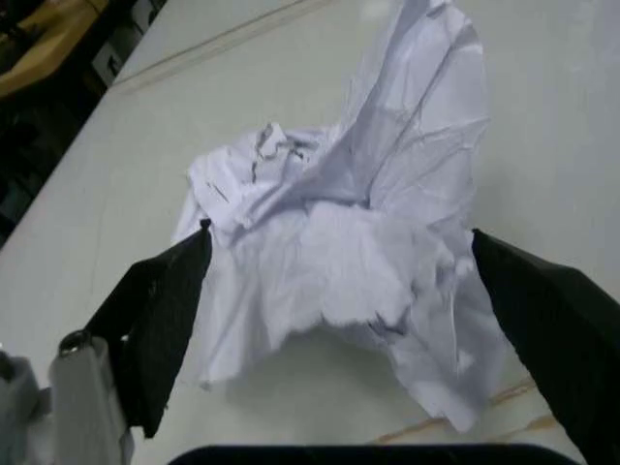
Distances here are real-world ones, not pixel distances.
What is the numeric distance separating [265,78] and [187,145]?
0.092 m

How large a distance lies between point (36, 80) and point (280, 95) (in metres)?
0.890

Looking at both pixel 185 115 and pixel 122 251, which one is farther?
pixel 185 115

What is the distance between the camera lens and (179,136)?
32.2 cm

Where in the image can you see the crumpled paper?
(338, 222)

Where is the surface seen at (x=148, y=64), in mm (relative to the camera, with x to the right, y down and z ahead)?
(-233, -185, 450)

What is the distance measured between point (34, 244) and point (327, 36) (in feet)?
1.146

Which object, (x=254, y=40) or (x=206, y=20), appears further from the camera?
(x=206, y=20)

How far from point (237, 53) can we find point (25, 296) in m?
0.281

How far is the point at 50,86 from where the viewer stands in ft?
2.634

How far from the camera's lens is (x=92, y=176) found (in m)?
0.351

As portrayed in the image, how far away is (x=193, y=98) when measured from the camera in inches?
13.73

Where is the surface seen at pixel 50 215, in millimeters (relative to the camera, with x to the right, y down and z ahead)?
(-290, -16, 345)

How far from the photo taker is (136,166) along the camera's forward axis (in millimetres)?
326

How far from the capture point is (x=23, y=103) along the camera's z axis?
0.853m

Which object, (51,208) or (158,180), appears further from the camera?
(51,208)

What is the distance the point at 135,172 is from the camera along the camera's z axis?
321 millimetres

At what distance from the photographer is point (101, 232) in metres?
0.291
